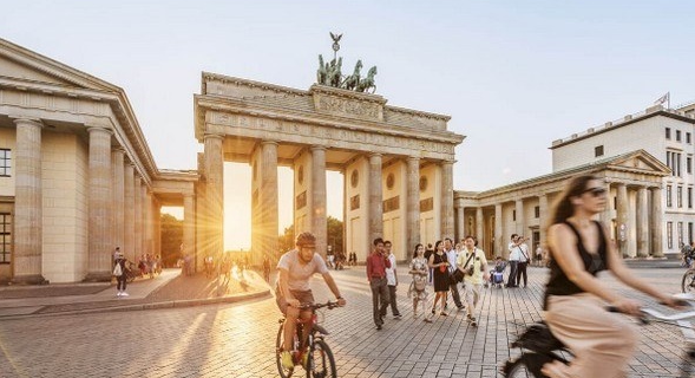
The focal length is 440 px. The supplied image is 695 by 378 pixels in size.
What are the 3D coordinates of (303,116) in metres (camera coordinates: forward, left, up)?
(40.09, 3.95, 6.60)

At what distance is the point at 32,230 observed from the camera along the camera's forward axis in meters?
21.4

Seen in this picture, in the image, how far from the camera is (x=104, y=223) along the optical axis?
23.5 metres

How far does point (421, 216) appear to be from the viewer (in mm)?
51240

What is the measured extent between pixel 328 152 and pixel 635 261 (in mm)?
31170

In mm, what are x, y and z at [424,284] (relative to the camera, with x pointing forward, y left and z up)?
(10937, -1920, -2371)

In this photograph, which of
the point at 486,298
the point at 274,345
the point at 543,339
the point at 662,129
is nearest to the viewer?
the point at 543,339

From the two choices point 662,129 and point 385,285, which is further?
point 662,129

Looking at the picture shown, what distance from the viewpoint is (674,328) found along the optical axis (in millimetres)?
8532

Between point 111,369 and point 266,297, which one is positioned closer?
point 111,369

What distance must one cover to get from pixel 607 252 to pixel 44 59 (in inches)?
1035

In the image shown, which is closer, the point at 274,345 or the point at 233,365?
the point at 233,365

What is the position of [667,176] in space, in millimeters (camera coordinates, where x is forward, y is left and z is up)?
(50554, -37389, 1454)

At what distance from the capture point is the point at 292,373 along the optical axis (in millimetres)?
5778

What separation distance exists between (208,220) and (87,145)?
495 inches

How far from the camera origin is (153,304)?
530 inches

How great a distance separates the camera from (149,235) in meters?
40.0

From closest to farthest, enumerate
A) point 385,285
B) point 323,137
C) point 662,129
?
point 385,285 < point 323,137 < point 662,129

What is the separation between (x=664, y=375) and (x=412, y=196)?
39.8m

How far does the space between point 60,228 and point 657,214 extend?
54952 mm

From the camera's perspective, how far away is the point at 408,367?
20.7ft

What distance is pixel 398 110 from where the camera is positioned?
152 feet

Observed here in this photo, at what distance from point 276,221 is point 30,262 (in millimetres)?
19970
